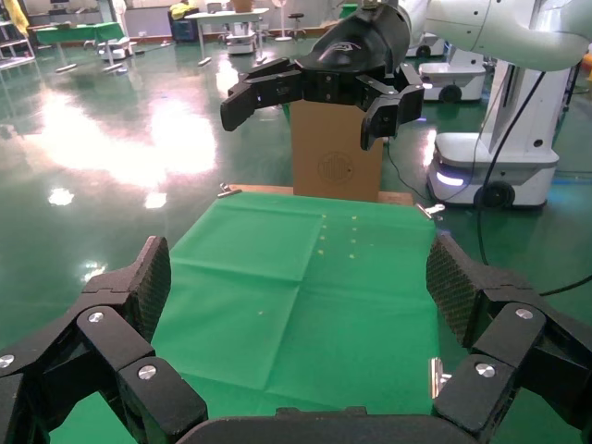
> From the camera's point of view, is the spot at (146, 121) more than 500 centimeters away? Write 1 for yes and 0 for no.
0
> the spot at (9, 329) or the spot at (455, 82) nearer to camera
the spot at (9, 329)
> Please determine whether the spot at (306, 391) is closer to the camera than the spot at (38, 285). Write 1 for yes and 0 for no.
1
